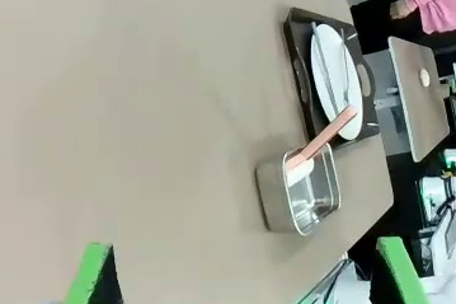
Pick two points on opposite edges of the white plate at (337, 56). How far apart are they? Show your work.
Real size ≈ 25.7 cm
Edges: (320, 26), (354, 139)
Size in the image = √((354 - 320)² + (139 - 26)²) = 118 px
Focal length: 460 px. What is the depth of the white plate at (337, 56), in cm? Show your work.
Depth = focal length · real size / size in the image = 460 · 25.7 / 118 = 100.2 cm
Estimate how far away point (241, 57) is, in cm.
72.2
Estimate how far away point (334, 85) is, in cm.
98.6
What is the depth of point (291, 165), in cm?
67.1
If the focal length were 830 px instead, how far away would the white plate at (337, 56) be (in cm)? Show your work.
Depth = focal length · real size / size in the image = 830 · 25.7 / 118 = 180.8 cm
